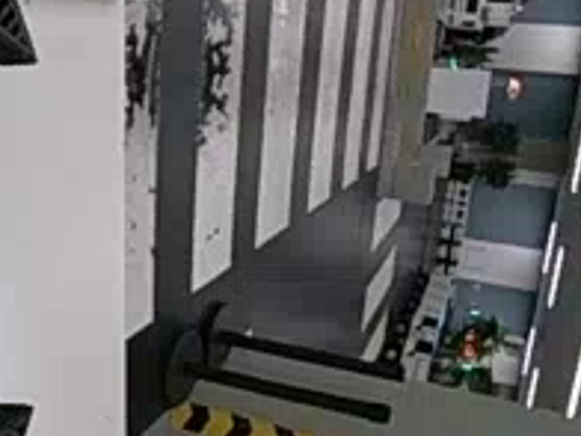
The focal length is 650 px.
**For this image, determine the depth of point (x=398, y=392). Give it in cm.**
I'd say 307.9 centimeters.

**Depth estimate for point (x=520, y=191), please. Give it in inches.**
The camera is 536.6 inches from point (x=520, y=191).

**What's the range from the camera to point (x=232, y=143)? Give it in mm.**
It's roughly 2886 millimeters from the lens.

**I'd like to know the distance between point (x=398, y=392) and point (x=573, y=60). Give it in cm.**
It's about 1189.0 centimeters.

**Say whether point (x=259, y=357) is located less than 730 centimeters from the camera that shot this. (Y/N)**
Y

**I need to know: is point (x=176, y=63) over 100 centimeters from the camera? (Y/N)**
Y

